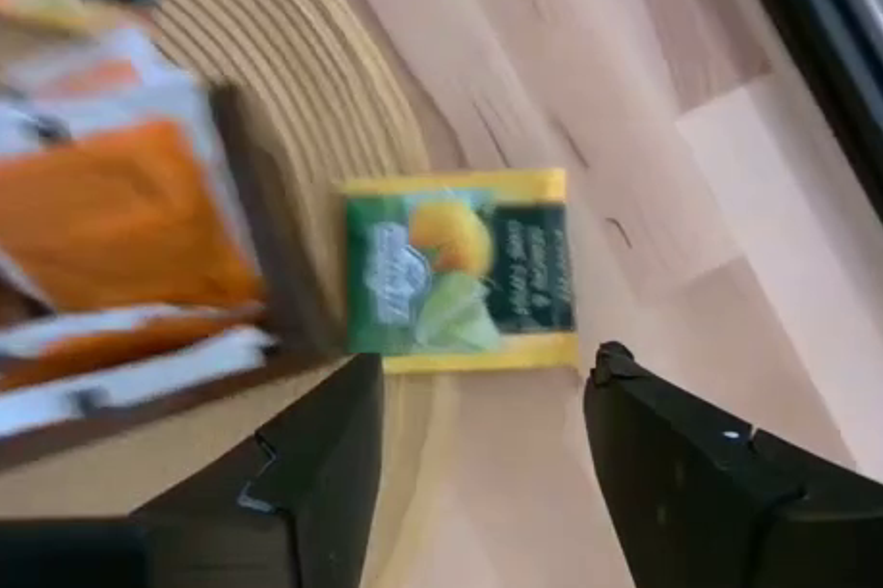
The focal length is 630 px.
Tell me how wide the green-and-yellow tea sachet is.
a: 3 cm
b: 7 cm
c: 12 cm
d: 5 cm
b

What depth would a depth sensor at the camera report for the green-and-yellow tea sachet?
a: 21 cm
b: 179 cm
c: 88 cm
d: 43 cm
a

